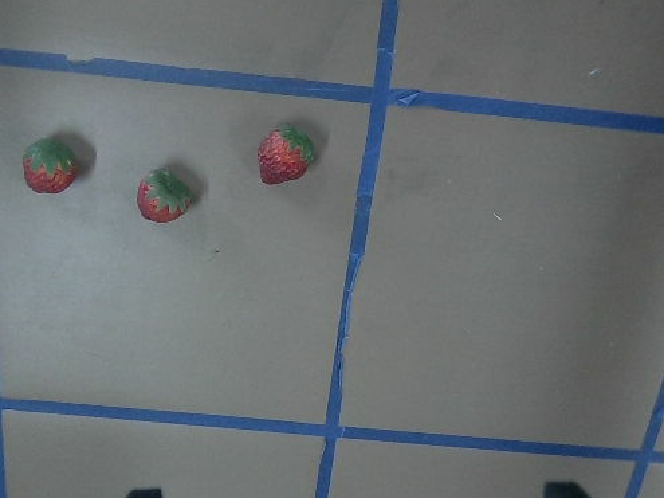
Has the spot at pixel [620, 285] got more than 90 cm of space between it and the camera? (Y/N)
N.
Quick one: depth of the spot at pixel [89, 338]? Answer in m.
Its depth is about 0.416 m.
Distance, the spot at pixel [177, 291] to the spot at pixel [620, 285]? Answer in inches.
Close to 11.7 in.
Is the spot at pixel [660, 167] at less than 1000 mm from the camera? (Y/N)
Y.
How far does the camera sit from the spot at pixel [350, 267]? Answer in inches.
About 16.2 in.
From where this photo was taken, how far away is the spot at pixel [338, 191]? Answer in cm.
Estimated at 39.8 cm.
